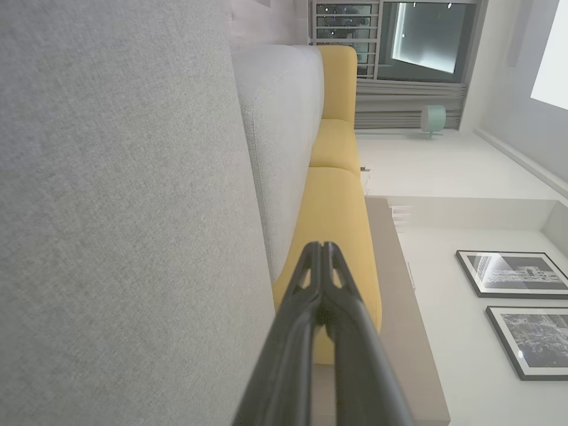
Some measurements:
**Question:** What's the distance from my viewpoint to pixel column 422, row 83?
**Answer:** Depth: 3.214 m.

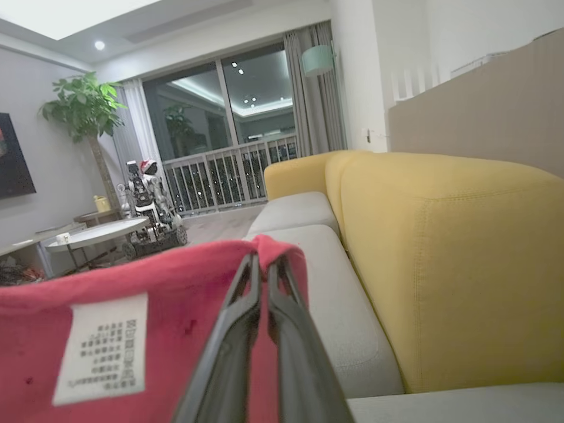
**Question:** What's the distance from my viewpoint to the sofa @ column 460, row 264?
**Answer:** Depth: 0.480 m.

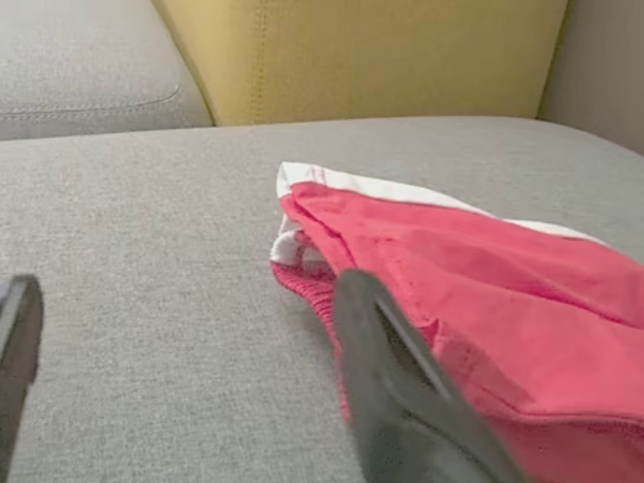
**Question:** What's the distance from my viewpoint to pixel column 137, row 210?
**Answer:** Depth: 0.372 m.

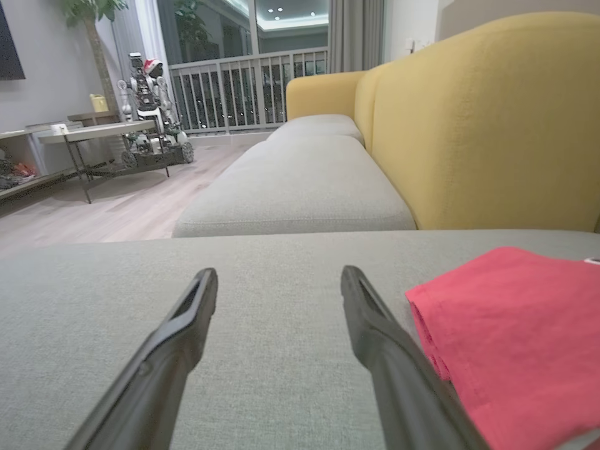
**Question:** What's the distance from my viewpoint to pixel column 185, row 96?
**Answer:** Depth: 3.823 m.

